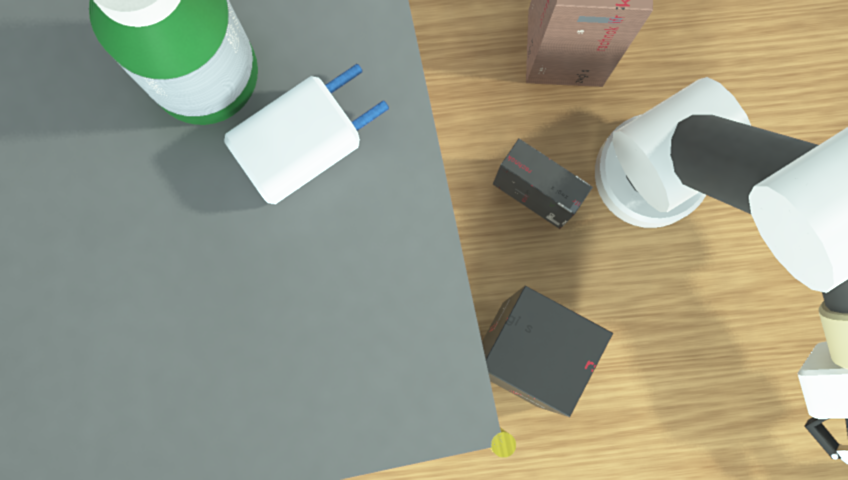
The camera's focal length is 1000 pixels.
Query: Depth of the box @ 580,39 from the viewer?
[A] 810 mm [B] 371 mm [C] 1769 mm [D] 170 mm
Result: A
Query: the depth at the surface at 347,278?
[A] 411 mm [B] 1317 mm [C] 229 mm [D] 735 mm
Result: A
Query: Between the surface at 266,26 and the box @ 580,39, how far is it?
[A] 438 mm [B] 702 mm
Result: A
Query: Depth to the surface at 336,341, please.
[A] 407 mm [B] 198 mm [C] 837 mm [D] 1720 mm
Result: A
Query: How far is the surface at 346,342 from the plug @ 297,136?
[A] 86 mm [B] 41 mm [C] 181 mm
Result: A
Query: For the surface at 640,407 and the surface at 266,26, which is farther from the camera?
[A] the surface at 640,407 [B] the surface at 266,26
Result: A
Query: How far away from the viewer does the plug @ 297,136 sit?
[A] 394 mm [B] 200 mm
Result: A
